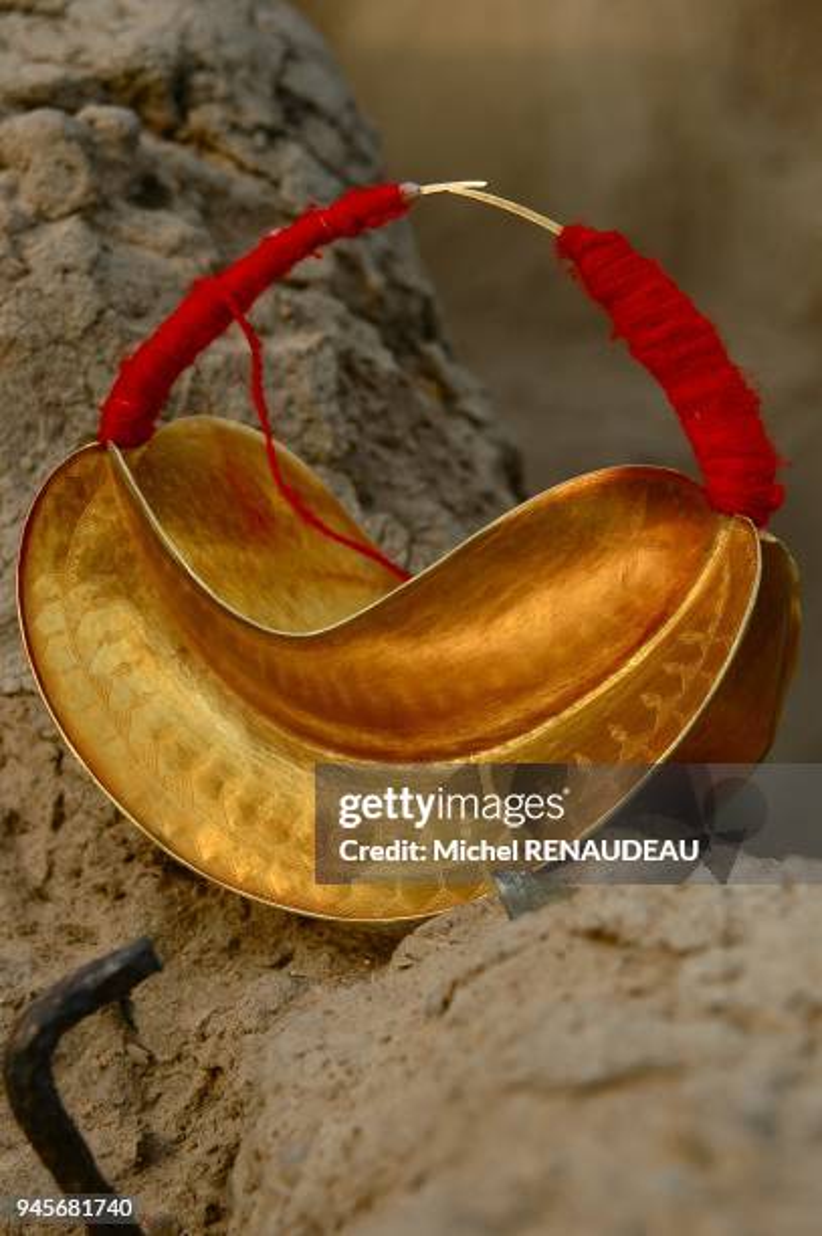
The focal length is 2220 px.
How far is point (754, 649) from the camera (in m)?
0.269
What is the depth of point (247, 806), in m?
0.284
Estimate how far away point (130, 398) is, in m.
0.297
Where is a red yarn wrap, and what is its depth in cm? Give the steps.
Location: (231, 305)
Endpoints: (142, 443), (380, 184)
Apparent span = √((380 - 142)² + (443 - 184)²) = 352 px
Real span ≈ 4.7 cm
Depth = focal length × real span / apparent span = 2220 × 4.7 / 352 = 29.6 cm
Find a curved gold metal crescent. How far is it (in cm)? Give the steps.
Location: (364, 655)
Endpoints: (31, 655), (794, 631)
Apparent span = √((794 - 31)² + (655 - 631)²) = 763 px
Real span ≈ 9.8 cm
Depth = focal length × real span / apparent span = 2220 × 9.8 / 763 = 28.5 cm
